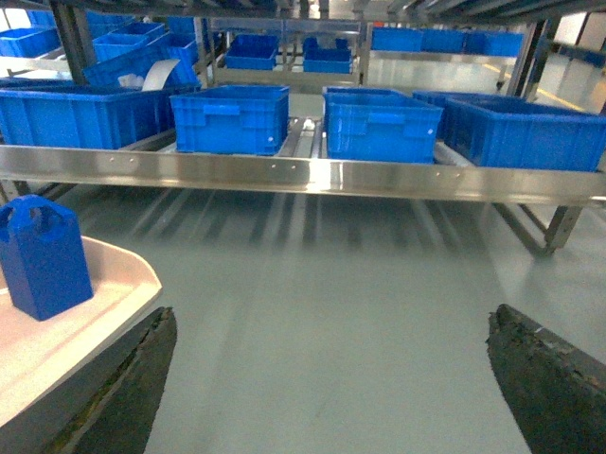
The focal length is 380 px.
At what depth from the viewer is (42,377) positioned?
24.2cm

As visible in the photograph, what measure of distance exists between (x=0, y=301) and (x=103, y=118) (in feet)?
3.021

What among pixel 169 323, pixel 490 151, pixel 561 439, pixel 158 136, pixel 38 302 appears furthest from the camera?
pixel 158 136

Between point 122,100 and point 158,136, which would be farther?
point 158,136

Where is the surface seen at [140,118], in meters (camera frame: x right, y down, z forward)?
(-0.554, -0.392, 1.237)

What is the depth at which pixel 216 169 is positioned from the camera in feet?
3.733

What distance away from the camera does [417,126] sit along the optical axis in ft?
3.681

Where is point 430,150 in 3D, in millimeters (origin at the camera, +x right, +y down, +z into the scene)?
(366, -262, 1142)

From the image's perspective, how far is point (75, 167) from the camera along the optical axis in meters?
1.142

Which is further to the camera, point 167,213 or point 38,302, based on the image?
point 167,213

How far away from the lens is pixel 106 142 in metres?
1.120

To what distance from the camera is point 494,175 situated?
3.615 feet

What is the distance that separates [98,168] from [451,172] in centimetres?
105.4

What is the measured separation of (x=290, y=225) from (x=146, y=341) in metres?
1.378

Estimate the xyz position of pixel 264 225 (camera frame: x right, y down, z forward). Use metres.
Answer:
(-0.171, -0.045, 1.457)

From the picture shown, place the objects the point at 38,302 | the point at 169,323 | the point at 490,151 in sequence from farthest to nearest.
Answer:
the point at 490,151, the point at 38,302, the point at 169,323

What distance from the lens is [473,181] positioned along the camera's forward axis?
1115 millimetres

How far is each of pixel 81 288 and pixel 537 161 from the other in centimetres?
119.6

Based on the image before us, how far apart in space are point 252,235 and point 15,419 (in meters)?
1.345

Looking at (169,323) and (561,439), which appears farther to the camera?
(169,323)

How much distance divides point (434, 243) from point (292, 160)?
63.1 centimetres

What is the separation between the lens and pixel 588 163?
1.103 metres

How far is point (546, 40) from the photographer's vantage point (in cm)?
154.5
